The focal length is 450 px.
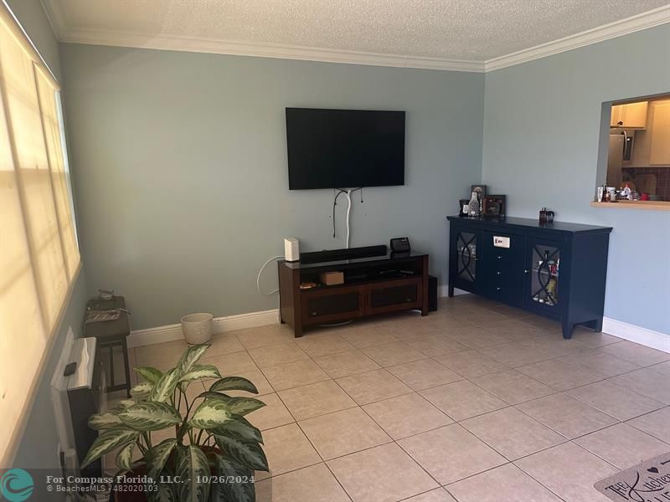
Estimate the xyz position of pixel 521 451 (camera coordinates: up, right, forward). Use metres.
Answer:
(-0.98, 0.91, 2.20)

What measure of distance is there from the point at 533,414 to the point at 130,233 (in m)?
3.10

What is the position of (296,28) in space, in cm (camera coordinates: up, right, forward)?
(164, -28, 334)

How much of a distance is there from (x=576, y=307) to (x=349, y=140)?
235 centimetres

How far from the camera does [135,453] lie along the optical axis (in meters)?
2.22

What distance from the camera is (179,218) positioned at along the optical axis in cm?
371

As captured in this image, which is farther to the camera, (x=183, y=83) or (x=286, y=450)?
(x=183, y=83)

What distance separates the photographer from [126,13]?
2.97 metres

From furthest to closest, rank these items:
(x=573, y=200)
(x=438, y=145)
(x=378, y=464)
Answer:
(x=438, y=145)
(x=573, y=200)
(x=378, y=464)

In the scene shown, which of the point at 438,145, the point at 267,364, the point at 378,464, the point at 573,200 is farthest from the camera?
the point at 438,145

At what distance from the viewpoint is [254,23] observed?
10.5ft

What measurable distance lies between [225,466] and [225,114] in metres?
2.99

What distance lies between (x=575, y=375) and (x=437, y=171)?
2399 mm

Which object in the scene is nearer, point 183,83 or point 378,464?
point 378,464

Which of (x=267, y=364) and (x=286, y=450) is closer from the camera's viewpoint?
(x=286, y=450)

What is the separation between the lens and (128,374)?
9.19ft

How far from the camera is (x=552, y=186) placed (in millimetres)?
4090

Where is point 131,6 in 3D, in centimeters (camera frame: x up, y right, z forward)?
(154, -128, 284)

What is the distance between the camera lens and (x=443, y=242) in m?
4.80

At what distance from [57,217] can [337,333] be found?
2.29m

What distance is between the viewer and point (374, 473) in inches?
81.8

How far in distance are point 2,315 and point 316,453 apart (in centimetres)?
153

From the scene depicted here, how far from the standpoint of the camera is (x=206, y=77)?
3631mm
